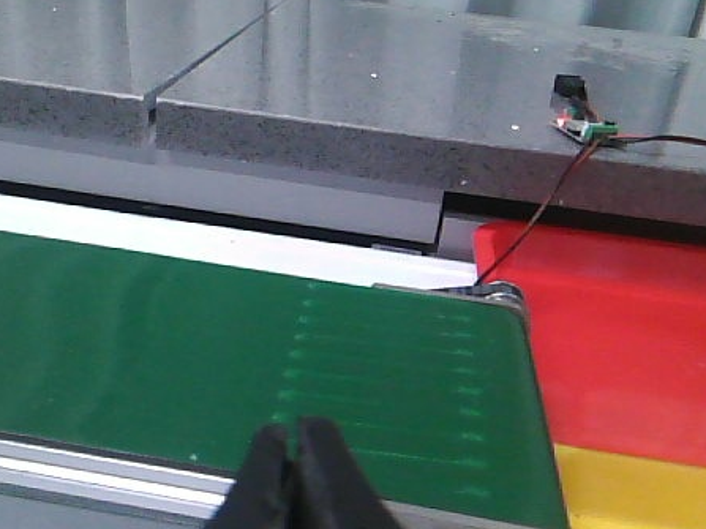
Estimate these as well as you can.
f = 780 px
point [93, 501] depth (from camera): 0.271 meters
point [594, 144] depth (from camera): 0.557 meters
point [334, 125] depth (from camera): 0.552 meters
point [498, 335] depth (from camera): 0.368 meters
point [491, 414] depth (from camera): 0.313 meters
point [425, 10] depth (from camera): 1.077 meters
